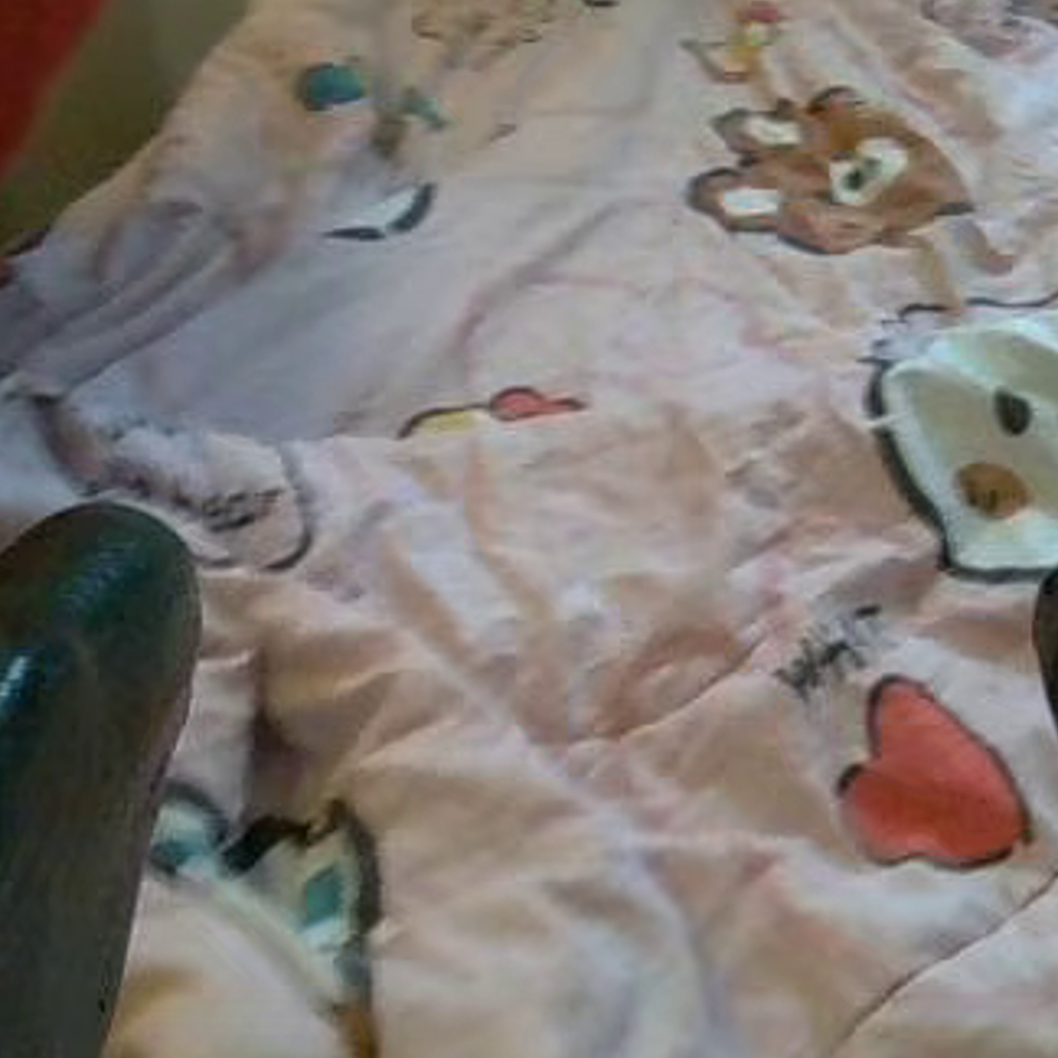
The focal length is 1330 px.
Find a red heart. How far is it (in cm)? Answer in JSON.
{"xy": [932, 795], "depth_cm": 46.7}
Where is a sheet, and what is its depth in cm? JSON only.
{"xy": [628, 321], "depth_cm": 72.7}
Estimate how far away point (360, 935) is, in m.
0.37
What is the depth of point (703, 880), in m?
0.43
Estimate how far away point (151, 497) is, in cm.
47.1
